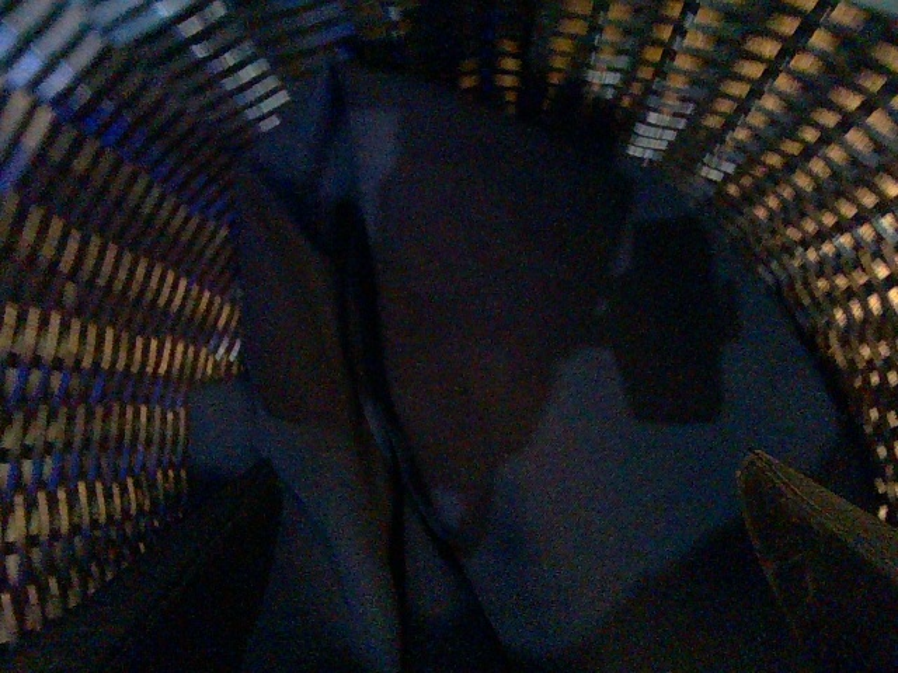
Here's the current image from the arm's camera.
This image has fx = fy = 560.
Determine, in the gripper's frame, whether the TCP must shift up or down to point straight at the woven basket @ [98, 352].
In the gripper frame, the vertical direction toward the woven basket @ [98, 352] is down.
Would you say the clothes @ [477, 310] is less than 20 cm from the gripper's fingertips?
Yes
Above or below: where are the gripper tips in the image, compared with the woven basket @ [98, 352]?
The gripper tips appear below the woven basket @ [98, 352] in the image.
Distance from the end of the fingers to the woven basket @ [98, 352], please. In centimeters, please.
Measured at the fingertips, my distance to the woven basket @ [98, 352] is 18.0 cm.
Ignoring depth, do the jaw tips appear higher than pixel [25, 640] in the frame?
Yes.
